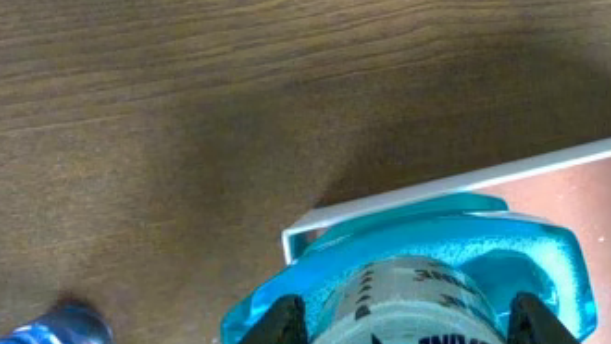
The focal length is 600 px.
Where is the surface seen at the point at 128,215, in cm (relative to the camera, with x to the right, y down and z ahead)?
(-7.9, 1.9, 29.8)

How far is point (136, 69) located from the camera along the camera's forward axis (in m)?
0.30

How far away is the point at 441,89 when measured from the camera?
280 mm

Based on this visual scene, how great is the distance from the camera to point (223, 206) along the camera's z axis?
0.29 m

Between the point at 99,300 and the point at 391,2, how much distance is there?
193mm

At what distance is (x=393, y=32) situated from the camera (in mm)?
283

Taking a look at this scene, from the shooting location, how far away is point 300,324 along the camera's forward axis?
0.09 m

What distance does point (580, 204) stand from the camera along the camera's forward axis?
0.889ft

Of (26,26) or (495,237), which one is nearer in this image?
(495,237)

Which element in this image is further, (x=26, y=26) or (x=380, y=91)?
(x=26, y=26)

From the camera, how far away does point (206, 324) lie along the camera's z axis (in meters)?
0.29

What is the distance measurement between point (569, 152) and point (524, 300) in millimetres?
195

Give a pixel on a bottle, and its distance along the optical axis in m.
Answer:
[417, 331], 0.076 m

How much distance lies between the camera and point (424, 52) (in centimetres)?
28.2

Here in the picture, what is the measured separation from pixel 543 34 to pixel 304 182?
0.446 ft

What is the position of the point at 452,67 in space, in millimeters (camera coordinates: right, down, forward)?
(71, -50, 280)

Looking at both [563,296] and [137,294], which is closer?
[563,296]

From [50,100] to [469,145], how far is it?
0.648ft
